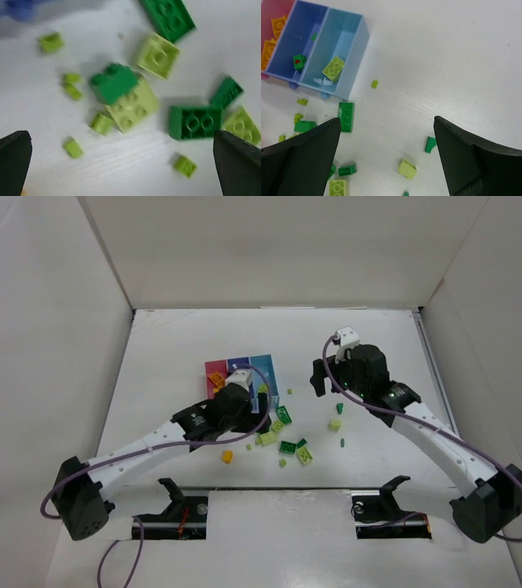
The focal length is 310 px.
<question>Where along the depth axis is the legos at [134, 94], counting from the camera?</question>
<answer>26.8 centimetres.</answer>
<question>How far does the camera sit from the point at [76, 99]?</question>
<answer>26.1 centimetres.</answer>
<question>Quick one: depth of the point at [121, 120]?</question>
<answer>26.6 centimetres.</answer>
